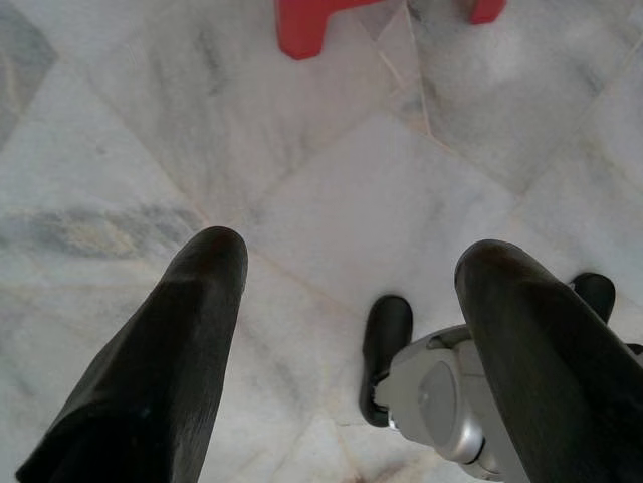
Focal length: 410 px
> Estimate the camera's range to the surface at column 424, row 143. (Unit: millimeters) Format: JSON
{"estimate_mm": 622}
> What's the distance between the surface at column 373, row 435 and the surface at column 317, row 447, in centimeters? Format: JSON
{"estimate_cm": 8.9}
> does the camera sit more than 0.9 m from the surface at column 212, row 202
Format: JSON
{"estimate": false}
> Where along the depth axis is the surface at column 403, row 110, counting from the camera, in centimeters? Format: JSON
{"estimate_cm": 62.0}
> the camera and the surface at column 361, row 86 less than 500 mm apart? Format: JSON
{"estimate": false}
